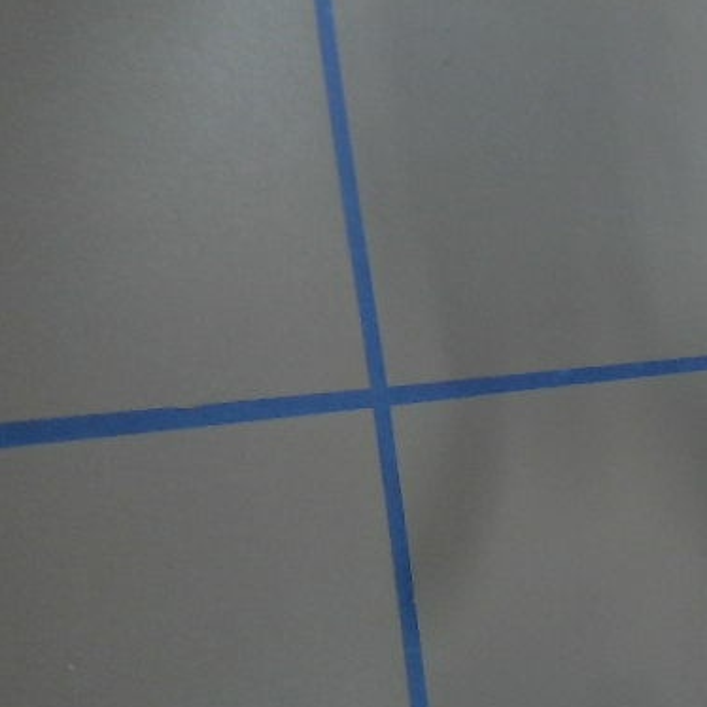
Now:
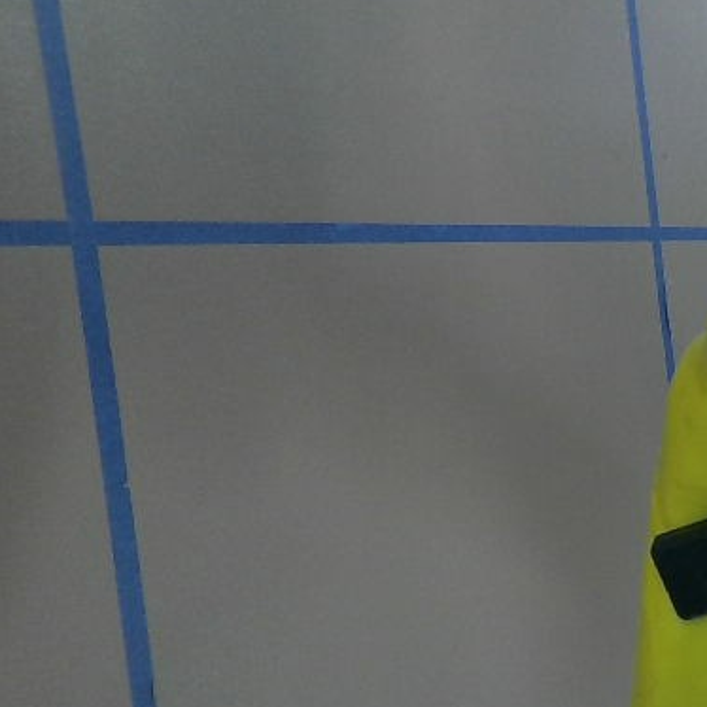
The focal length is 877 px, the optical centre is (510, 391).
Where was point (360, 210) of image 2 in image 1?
[577, 357]
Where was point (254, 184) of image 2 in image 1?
[499, 344]
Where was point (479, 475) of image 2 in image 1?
[678, 582]
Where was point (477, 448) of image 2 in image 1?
[676, 558]
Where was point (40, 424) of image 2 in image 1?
[355, 552]
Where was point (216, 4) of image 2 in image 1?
[468, 201]
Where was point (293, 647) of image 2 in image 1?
out of view
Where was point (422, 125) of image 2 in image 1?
[622, 279]
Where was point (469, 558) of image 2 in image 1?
[673, 658]
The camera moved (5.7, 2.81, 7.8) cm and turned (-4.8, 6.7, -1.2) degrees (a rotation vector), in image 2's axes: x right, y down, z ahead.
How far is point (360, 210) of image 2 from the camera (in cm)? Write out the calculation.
In image 1: (577, 357)
Lens distortion: small
Without the rotation = (577, 357) rotated by (4.8, -6.7, 1.2) degrees = (476, 283)
Shift in x = 476 - 360 = 116 px
Pixels from centre = 476 - 510 = -34 px
Depth = (focal length * move right - pixels from centre * move ahead) / shift = (877 * 5.7 - (-34) * 7.8) / 116 = (4998.9 - (-265.2)) / 116 = 5264.1 / 116 = 45.4 cm
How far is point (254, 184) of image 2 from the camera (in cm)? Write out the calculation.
In image 1: (499, 344)
Lens distortion: small
Without the rotation = (499, 344) rotated by (4.8, -6.7, 1.2) degrees = (397, 268)
Shift in x = 397 - 254 = 143 px
Pixels from centre = 397 - 510 = -113 px
Depth = (focal length * move right - pixels from centre * move ahead) / shift = (877 * 5.7 - (-113) * 7.8) / 143 = (4998.9 - (-881.4)) / 143 = 5880.3 / 143 = 41.1 cm
